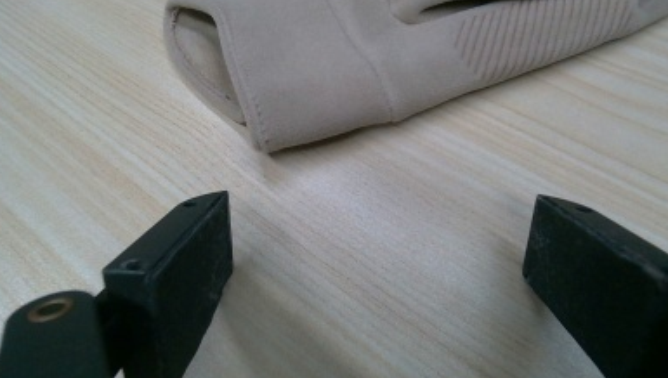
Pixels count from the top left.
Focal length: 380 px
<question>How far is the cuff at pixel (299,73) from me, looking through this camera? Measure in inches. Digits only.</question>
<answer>4</answer>
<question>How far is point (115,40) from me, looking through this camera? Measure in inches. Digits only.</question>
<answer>6</answer>
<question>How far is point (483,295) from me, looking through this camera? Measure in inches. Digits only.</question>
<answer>4</answer>
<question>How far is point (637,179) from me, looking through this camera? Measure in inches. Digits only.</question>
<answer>5</answer>
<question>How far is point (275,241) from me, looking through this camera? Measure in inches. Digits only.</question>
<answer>4</answer>
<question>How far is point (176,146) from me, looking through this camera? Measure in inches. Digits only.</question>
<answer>5</answer>
